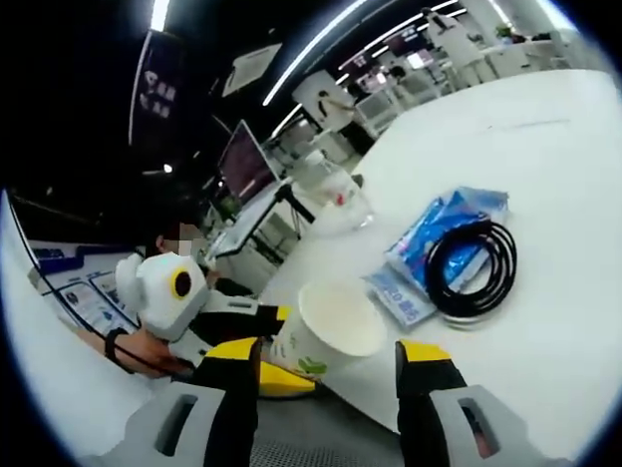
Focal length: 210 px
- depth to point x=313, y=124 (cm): 436.4
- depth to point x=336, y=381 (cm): 21.3
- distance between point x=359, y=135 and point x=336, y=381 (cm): 352.7
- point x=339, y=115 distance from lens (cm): 297.9
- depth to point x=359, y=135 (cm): 314.8
